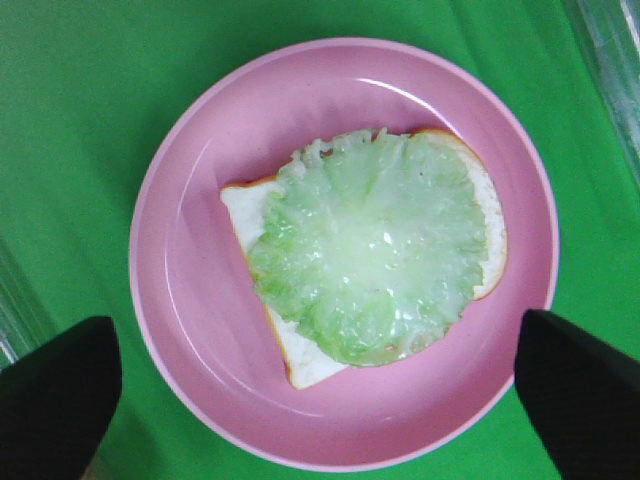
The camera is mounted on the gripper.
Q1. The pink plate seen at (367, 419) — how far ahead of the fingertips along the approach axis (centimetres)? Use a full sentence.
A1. The forward distance from the fingertips along the approach axis to the pink plate seen at (367, 419) is 10.6 centimetres.

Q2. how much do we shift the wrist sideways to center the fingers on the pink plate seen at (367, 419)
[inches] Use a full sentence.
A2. Lining my fingers up with the pink plate seen at (367, 419) takes a sideways move of 1.1 inches to the right.

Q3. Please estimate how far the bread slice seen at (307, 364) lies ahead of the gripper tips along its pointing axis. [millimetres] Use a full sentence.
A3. Along where the gripper points, the separation between its tips and the bread slice seen at (307, 364) is 102 millimetres.

